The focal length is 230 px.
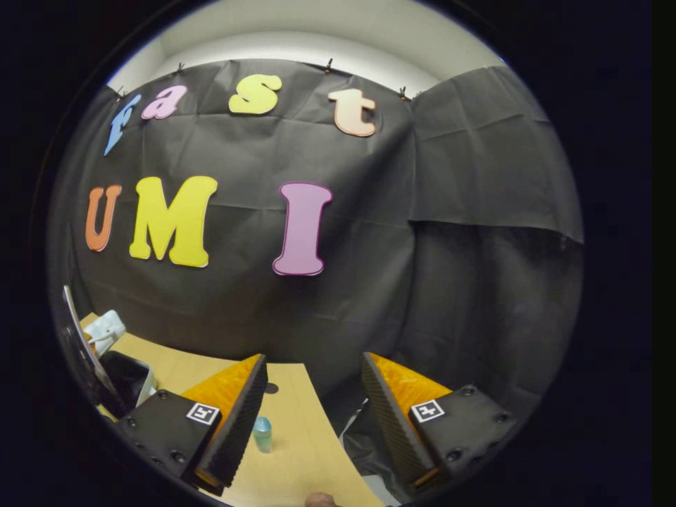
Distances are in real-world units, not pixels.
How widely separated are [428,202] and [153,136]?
3.616ft

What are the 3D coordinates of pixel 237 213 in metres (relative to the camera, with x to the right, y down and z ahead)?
(-0.305, -0.150, 0.662)

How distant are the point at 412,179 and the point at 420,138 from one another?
0.778 feet

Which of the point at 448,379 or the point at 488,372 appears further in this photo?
the point at 448,379

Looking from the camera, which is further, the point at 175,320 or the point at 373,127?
the point at 373,127

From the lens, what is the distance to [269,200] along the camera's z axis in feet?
2.26

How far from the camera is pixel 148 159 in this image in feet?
1.80

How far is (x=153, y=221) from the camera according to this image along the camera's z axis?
0.57 meters

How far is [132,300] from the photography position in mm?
553

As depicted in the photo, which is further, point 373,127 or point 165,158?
point 373,127

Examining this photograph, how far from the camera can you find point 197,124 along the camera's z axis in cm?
61.2

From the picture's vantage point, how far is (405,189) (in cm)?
91.1

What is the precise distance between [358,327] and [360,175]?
641 mm

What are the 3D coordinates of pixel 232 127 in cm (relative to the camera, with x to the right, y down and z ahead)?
(-35.5, -53.1, 65.5)

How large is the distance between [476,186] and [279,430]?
104.3 cm

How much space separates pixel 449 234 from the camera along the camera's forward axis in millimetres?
818

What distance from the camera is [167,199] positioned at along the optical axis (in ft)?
1.96

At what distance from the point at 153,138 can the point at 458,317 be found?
4.447 ft

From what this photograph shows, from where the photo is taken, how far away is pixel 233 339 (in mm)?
693

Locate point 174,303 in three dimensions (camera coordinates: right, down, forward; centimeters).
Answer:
(-53.9, 18.0, 61.4)

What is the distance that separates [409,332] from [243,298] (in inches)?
27.25
